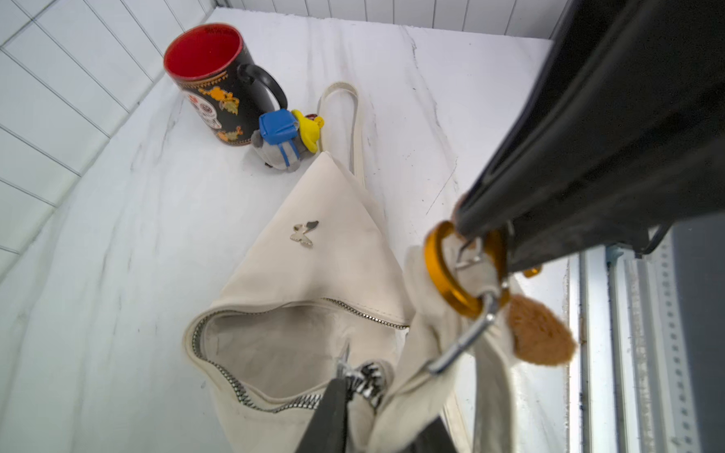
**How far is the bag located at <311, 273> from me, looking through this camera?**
26.2 cm

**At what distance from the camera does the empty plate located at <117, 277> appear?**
not in frame

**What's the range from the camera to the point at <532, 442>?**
25.6 cm

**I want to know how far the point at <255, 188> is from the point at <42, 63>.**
33.7 cm

